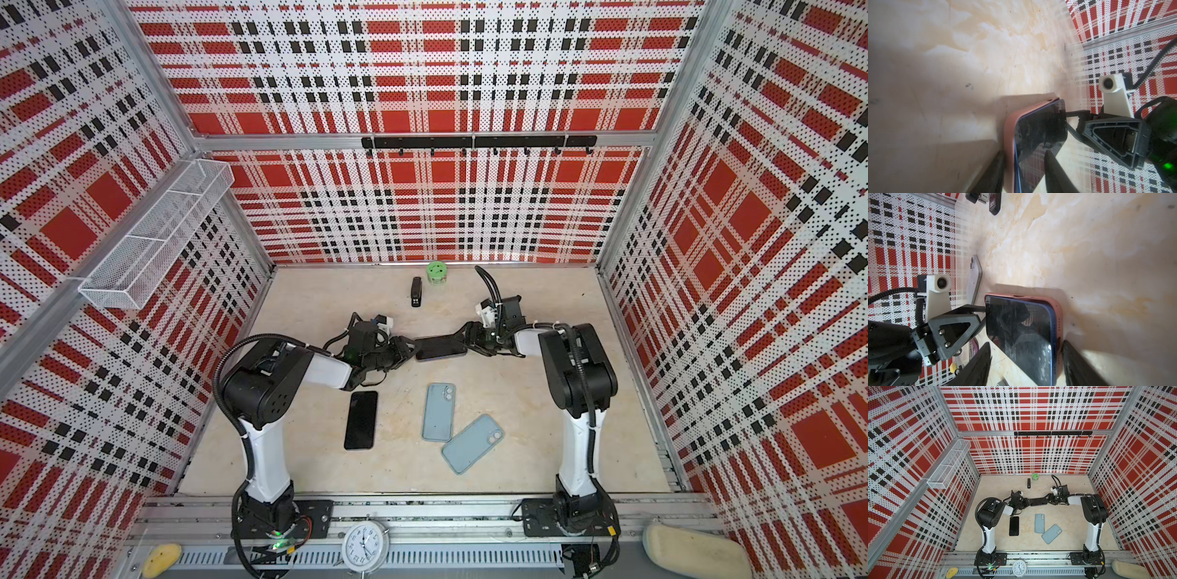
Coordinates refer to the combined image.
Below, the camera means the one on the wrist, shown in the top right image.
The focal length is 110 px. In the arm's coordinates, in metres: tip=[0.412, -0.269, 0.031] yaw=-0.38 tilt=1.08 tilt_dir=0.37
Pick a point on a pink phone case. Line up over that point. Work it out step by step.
Pink phone case: pixel (1010, 133)
Going straight down, the gripper lands at: (1023, 157)
Offset right in the image ≈ -0.012 m
Offset up in the image ≈ 0.020 m
Image right, in the arm's axes = (cos(yaw), sin(yaw)) = (cos(-0.38), sin(-0.38)) = (0.929, -0.371)
Image up, in the arm's axes = (-sin(yaw), cos(yaw)) = (0.371, 0.929)
Move = offset right * image right + offset up * image up = -0.012 * (0.929, -0.371) + 0.020 * (0.371, 0.929) = (-0.004, 0.023) m
New position = tip + move = (0.412, -0.269) + (-0.004, 0.023) = (0.408, -0.246) m
Distance to move = sqrt((-0.004)^2 + 0.023^2) = 0.023 m
Lined up before moving (within 0.02 m)? 0.023 >= 0.02, so no
